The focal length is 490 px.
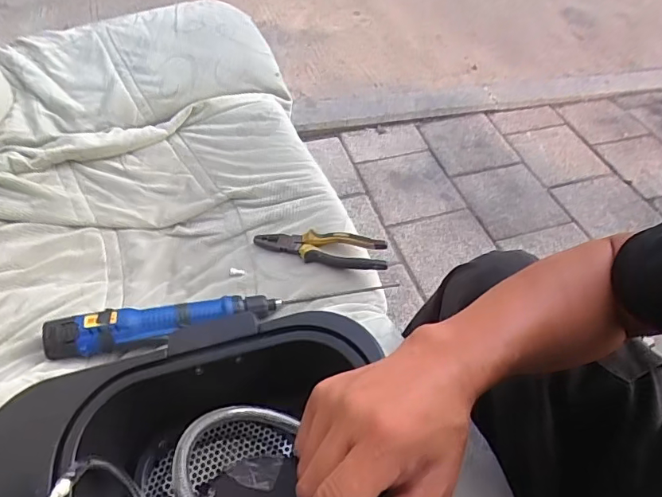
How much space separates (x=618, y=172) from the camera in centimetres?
141.4

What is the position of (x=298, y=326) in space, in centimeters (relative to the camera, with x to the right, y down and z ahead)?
(-2.8, 6.6, 41.8)

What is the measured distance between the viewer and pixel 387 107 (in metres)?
1.508

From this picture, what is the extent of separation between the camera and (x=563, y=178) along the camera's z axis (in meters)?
1.386

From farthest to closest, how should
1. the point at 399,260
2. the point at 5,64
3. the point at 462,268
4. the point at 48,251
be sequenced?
the point at 399,260 > the point at 5,64 > the point at 48,251 > the point at 462,268

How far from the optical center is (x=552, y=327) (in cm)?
38.6

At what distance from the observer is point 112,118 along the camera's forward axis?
849mm

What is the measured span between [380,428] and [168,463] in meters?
0.273

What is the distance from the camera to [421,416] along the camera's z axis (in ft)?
0.961

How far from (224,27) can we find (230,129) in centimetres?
24.5

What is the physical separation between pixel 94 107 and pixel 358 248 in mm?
531

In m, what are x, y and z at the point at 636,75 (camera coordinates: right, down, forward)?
(1.083, -0.612, 1.728)

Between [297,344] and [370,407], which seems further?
[297,344]

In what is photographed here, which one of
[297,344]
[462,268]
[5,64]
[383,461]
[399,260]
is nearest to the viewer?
[383,461]

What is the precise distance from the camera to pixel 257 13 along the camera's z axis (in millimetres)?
1765

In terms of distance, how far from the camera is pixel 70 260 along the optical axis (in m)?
0.699

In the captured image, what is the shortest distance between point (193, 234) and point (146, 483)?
1.285ft

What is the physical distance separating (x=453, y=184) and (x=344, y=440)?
1.143 meters

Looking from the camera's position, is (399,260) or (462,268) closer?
(462,268)

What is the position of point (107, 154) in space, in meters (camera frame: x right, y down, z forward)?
(-0.364, -0.154, 0.797)

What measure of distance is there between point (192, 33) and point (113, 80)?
18.8 centimetres

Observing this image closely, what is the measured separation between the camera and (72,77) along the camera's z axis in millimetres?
879

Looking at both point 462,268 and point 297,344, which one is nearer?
point 297,344
